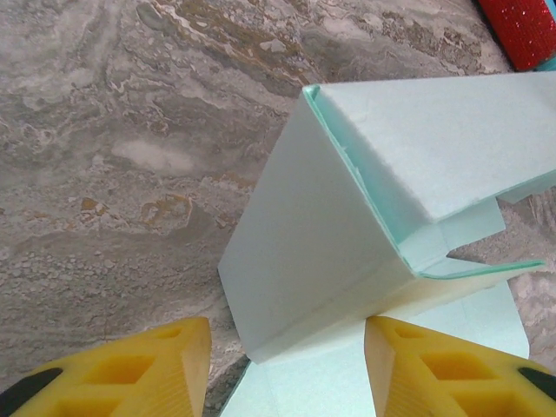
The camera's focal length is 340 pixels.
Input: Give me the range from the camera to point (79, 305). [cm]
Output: The camera is 12.5 centimeters from point (79, 305).
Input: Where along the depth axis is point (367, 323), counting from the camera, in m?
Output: Estimated at 0.090 meters.
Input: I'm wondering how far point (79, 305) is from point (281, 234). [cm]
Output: About 8.7 centimeters.
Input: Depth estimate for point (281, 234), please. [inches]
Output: Close to 3.6 inches.
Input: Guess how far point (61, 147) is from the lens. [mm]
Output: 134 millimeters or so.
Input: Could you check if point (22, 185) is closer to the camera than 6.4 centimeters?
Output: No.
